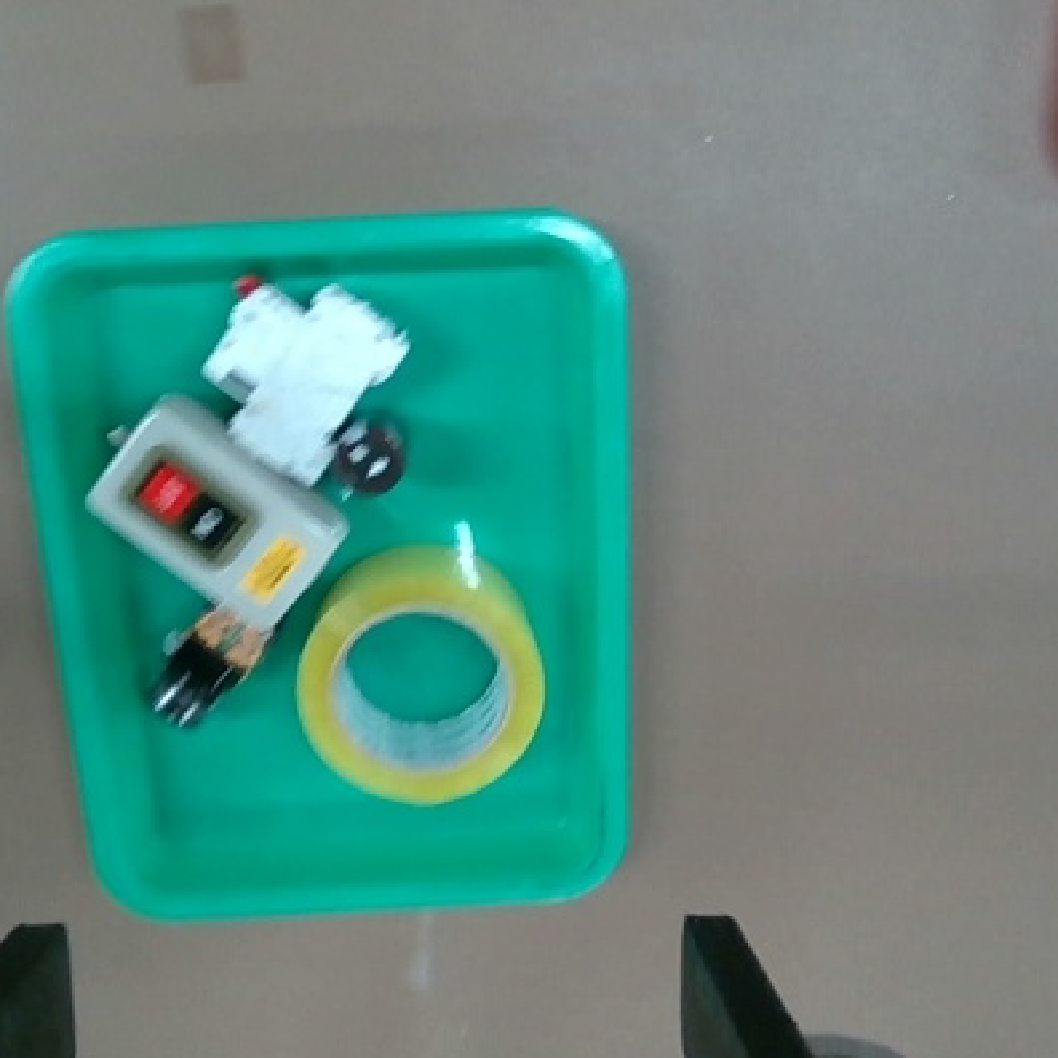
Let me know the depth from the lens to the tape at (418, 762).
The tape at (418, 762) sits about 483 mm away.
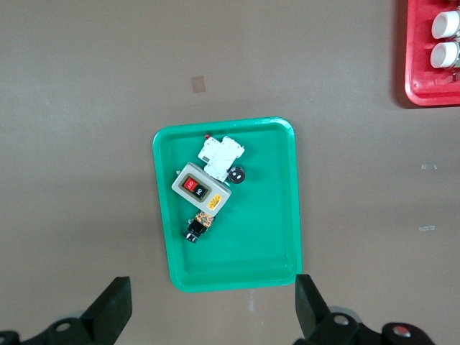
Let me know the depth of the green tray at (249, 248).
The green tray at (249, 248) sits about 572 mm away.
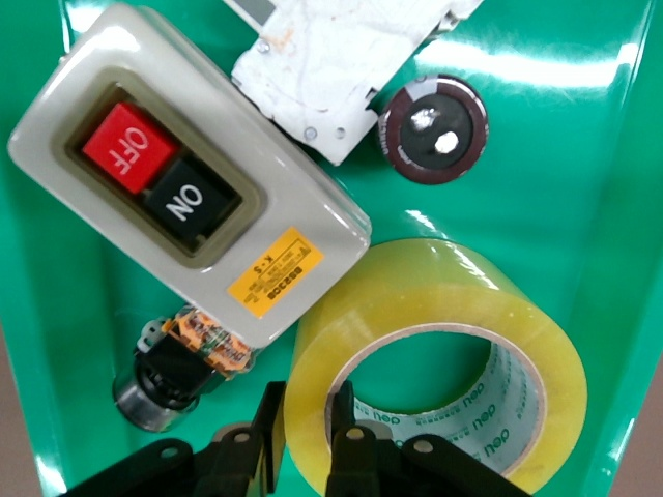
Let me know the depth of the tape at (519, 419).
The tape at (519, 419) sits about 159 mm away.
